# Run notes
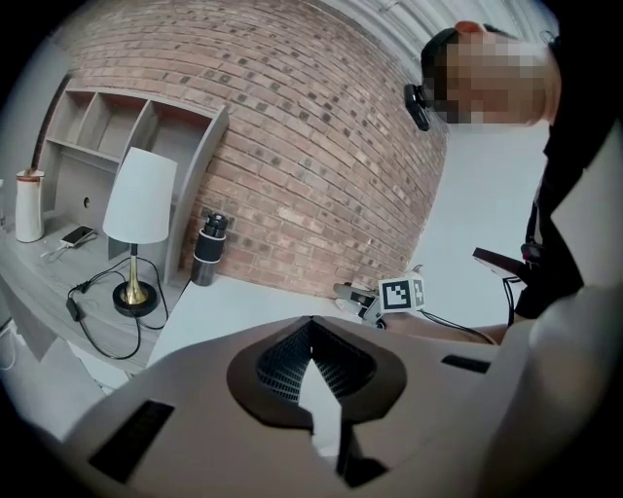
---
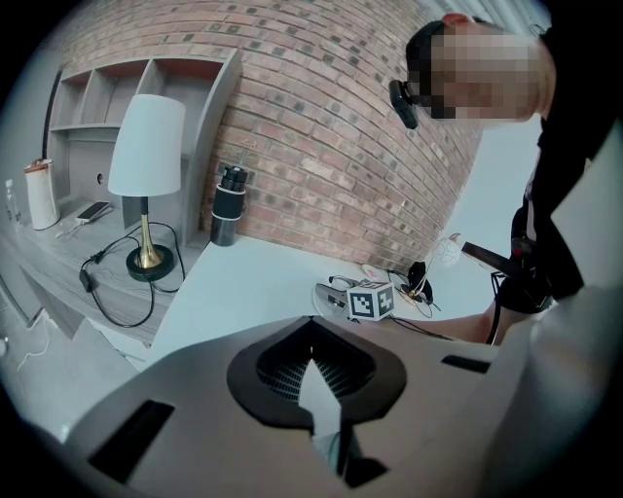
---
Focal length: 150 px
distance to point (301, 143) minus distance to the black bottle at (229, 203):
6.7 centimeters.
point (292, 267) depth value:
52.8 centimeters.
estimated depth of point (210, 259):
38.4 centimeters.
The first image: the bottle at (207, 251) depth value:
41.3 centimeters.
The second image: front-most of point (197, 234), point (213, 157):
Point (213, 157).
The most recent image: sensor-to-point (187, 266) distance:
33.8 centimeters.
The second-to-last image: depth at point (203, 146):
31.7 centimeters.
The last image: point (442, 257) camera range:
50.7 centimeters.
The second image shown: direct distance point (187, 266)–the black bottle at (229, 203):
21.5 centimeters.
